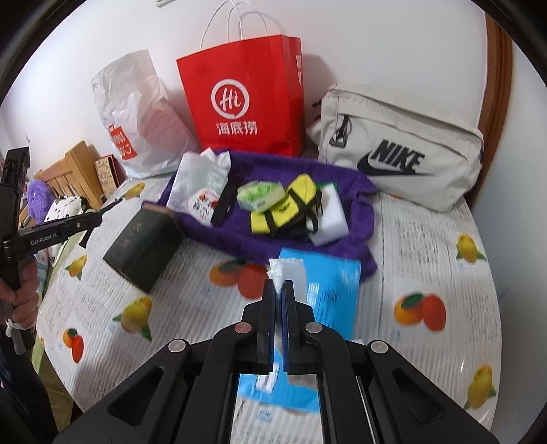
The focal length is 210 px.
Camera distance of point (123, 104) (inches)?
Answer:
11.7 inches.
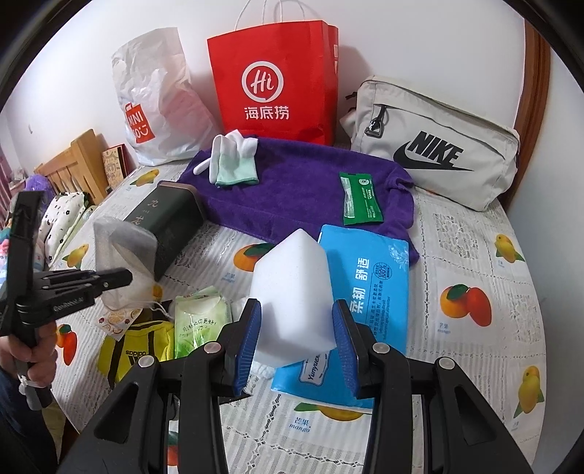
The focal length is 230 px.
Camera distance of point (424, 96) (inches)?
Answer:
10.7 inches.
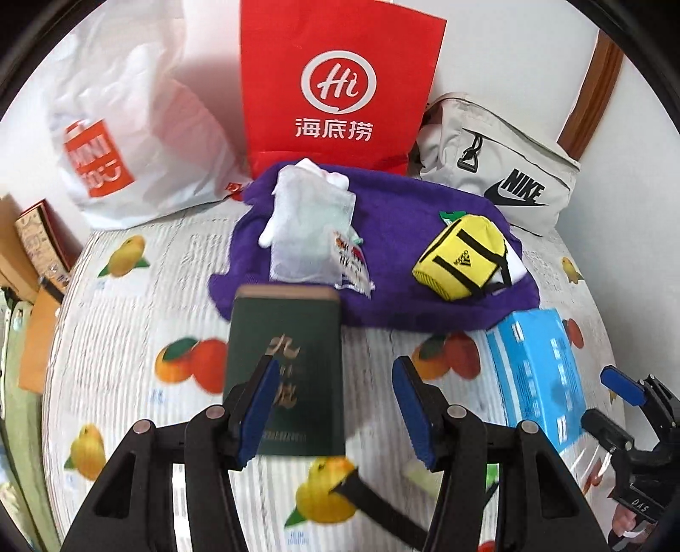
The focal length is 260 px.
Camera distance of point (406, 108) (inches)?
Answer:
10.0 inches.
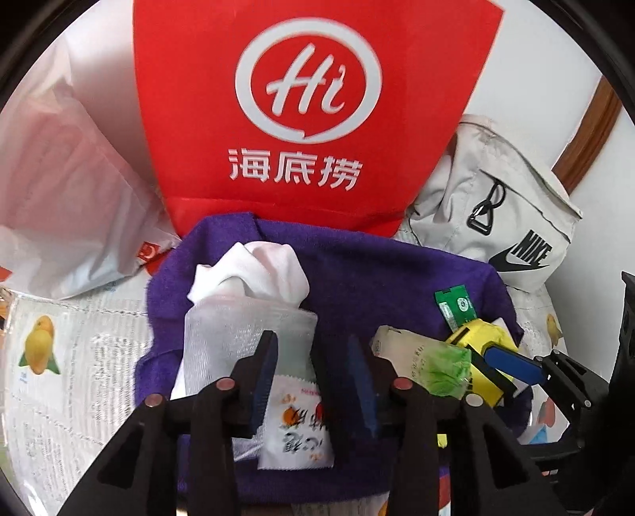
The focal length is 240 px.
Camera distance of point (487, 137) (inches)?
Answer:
7.0 inches.
